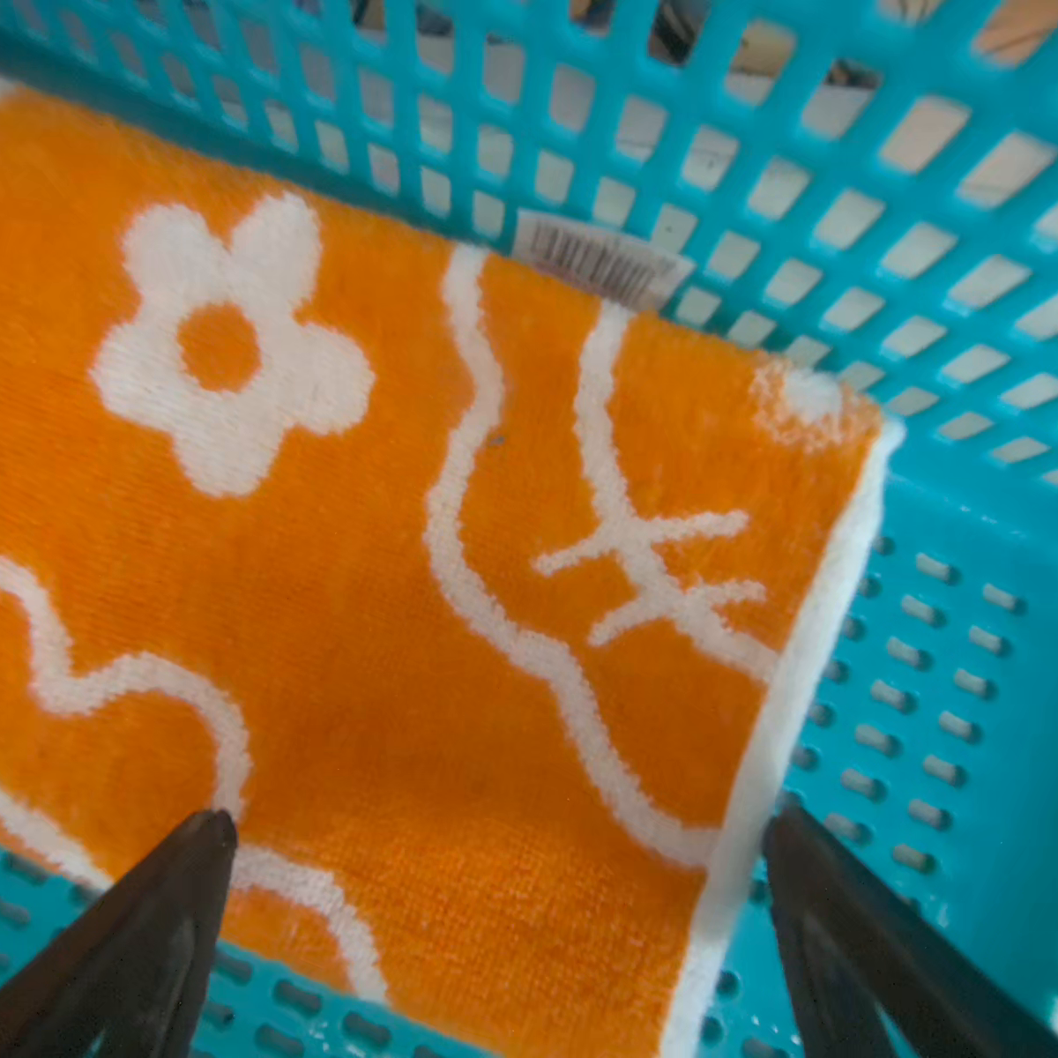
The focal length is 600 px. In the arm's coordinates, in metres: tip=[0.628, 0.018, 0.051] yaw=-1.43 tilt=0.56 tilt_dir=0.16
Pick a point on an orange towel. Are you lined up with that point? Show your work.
Orange towel: at (182, 494)
Going straight down, the gripper lands at: (495, 827)
Error right in the image ≈ -0.055 m
Error up in the image ≈ 0.054 m
Image right, in the arm's axes = (cos(yaw), sin(yaw)) = (cos(-1.43), sin(-1.43)) = (0.140, -0.990)
Image up, in the arm's axes = (-sin(yaw), cos(yaw)) = (0.990, 0.140)
Move = error right · image right + error up · image up = -0.055 · (0.140, -0.990) + 0.054 · (0.990, 0.140) = (0.046, 0.062) m
New position = tip + move = (0.628, 0.018) + (0.046, 0.062) = (0.674, 0.080) m
Distance to move = √(0.046² + 0.062²) = 0.077 m
Lined up (within 0.02 m)? 0.077 ≥ 0.02, so no
